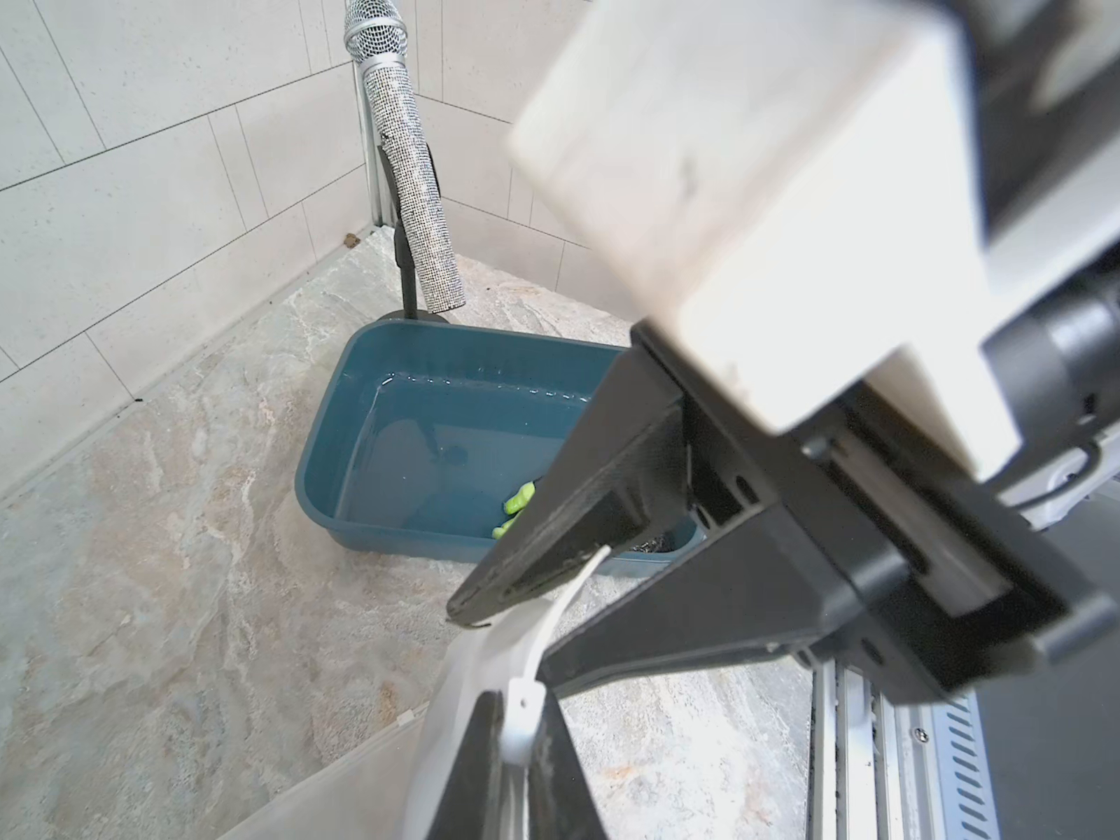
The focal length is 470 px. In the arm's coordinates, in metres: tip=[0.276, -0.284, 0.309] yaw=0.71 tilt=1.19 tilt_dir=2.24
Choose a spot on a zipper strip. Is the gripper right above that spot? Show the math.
Zipper strip: at (572, 587)
Where the gripper would land: (480, 828)
Offset right in the image ≈ 0.012 m
Offset up in the image ≈ 0.025 m
Image right, in the arm's axes = (cos(yaw), sin(yaw)) = (cos(0.71), sin(0.71)) = (0.758, 0.652)
Image up, in the arm's axes = (-sin(yaw), cos(yaw)) = (-0.652, 0.758)
Move = offset right × image right + offset up × image up = 0.012 × (0.758, 0.652) + 0.025 × (-0.652, 0.758) = (-0.007, 0.027) m
New position = tip + move = (0.276, -0.284) + (-0.007, 0.027) = (0.269, -0.257) m
Length of the move = √((-0.007)² + 0.027²) = 0.028 m
Lined up (within 0.02 m)? 0.028 ≥ 0.02, so no
